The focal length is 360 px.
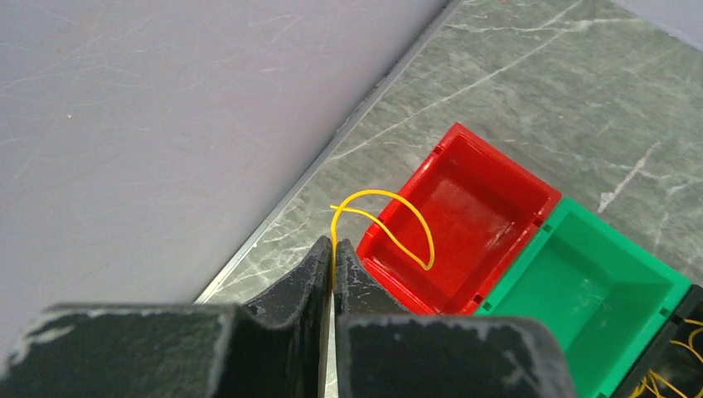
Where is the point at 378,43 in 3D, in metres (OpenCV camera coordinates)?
(0.031, -0.178, 0.404)

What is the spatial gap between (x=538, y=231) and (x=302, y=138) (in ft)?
0.846

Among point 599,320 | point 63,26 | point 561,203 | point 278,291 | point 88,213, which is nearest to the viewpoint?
point 278,291

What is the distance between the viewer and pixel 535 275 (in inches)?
15.10

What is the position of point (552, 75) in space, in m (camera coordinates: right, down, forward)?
(0.241, -0.151, 0.423)

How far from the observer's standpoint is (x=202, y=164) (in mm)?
295

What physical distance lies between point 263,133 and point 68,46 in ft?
0.599

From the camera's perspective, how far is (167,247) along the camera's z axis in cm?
33.1

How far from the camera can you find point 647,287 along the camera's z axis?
1.056 feet

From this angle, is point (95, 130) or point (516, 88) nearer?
point (95, 130)

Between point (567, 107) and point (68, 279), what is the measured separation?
0.511 m

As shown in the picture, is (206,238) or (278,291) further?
(206,238)

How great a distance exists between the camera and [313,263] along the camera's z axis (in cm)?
10.8

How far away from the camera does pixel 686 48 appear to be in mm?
407

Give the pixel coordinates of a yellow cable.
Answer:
(375, 192)

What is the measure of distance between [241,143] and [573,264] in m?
0.360

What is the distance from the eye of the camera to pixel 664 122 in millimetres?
396

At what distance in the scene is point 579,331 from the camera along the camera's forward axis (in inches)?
14.47
